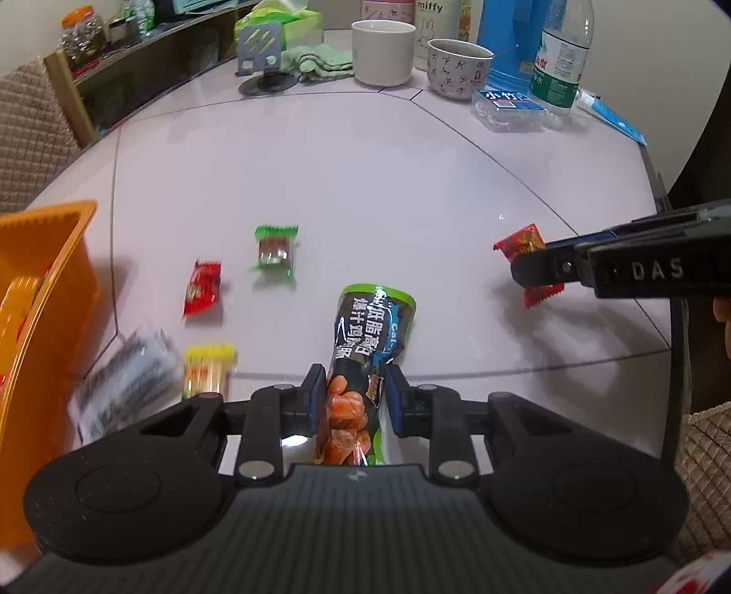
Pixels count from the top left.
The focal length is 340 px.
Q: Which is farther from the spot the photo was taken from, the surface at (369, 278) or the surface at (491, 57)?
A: The surface at (491, 57).
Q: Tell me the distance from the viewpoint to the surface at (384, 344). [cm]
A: 16.2 centimetres.
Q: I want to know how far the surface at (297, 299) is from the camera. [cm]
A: 21.8 centimetres.
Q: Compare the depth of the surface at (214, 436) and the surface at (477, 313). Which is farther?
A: The surface at (477, 313).
